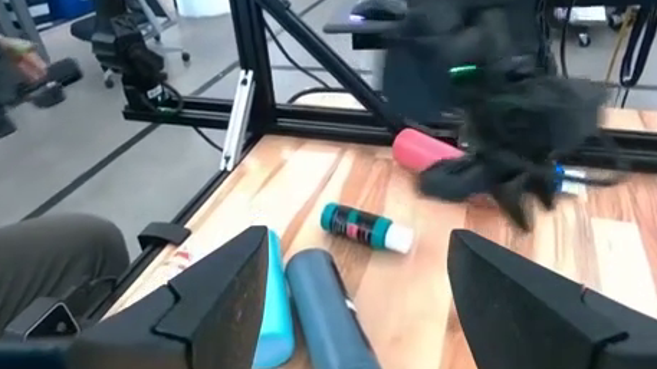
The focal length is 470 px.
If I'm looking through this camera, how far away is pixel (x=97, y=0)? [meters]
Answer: about 0.727 m
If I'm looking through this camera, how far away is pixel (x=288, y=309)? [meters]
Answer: about 0.408 m
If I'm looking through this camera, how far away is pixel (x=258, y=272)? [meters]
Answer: about 0.091 m
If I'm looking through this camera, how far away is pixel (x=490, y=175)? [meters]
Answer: about 0.355 m
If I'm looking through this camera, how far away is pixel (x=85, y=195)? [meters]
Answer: about 2.178 m
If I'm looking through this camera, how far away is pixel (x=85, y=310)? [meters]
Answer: about 0.447 m
